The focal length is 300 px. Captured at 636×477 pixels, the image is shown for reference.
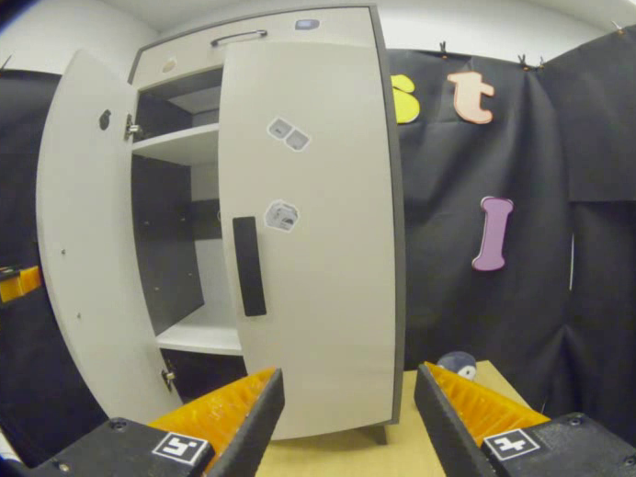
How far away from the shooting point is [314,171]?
0.432 m

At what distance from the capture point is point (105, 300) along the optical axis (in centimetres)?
39.6

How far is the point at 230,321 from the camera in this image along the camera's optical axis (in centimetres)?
69.0

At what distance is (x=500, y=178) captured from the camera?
93.3 cm

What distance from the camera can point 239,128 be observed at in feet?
1.333

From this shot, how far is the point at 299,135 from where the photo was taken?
1.384 ft

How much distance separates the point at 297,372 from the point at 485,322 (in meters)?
0.896

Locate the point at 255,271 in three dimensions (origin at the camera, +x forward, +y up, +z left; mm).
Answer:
(413, -53, 91)

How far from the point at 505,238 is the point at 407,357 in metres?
0.662

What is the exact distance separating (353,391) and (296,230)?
14.37 inches

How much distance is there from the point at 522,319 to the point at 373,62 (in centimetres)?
118.0

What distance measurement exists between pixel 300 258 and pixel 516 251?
3.067ft

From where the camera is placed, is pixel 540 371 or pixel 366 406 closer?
pixel 366 406

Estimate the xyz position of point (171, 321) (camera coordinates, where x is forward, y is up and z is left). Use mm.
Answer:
(615, -216, 354)

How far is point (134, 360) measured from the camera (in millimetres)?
442

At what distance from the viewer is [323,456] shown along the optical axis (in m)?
0.503

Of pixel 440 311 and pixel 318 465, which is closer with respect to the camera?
pixel 318 465

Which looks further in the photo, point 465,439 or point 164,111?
point 164,111

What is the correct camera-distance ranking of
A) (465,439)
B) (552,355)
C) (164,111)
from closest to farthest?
1. (465,439)
2. (164,111)
3. (552,355)

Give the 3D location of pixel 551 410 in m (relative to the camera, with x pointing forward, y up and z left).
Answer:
(0.883, -0.983, -1.182)

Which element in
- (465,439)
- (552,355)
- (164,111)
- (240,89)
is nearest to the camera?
(465,439)

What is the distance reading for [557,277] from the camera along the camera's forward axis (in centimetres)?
90.9

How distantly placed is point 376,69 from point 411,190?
64.9 cm
